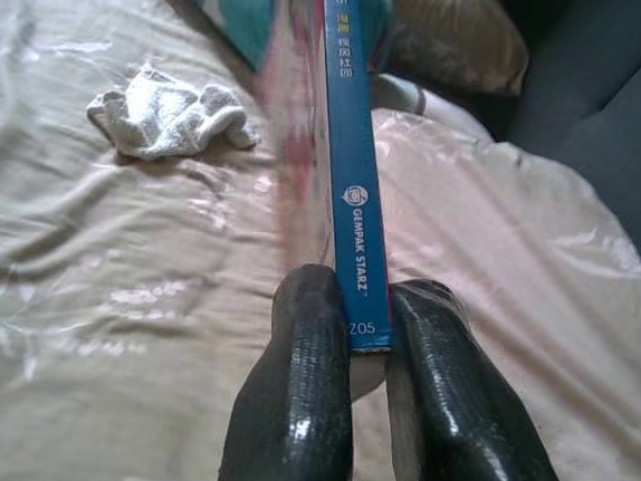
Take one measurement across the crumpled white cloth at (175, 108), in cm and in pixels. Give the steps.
Physical span ≈ 17.8 cm
Edges: (89, 119), (240, 100)
Span in pixels = √((240 − 89)² + (119 − 100)²) = 152 px
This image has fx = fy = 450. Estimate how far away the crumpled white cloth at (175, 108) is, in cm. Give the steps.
Depth = focal length × physical span ÷ span in pixels = 450 × 17.8 ÷ 152 = 52.7 cm
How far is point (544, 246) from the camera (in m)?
0.498
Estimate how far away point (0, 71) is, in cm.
49.3
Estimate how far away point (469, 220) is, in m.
0.486
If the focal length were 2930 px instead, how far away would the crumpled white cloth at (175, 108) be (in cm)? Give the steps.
Depth = focal length × physical span ÷ span in pixels = 2930 × 17.8 ÷ 152 = 343.1 cm
